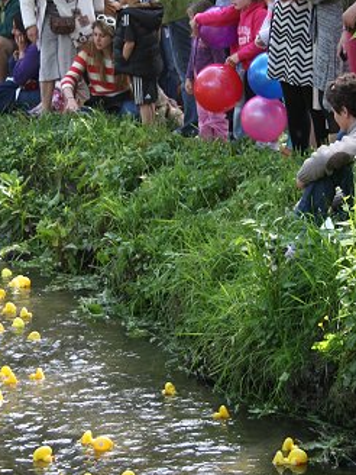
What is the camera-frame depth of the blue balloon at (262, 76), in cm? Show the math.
Edges: (260, 53), (281, 100)
True size across the view ~ 33.0 cm
Size in the image = sqrt((281 - 260)**2 + (100 - 53)**2) = 51 px
Focal length ~ 1560 px
Distance = focal length * true size / size in the image = 1560 * 33.0 / 51 = 1009.4 cm
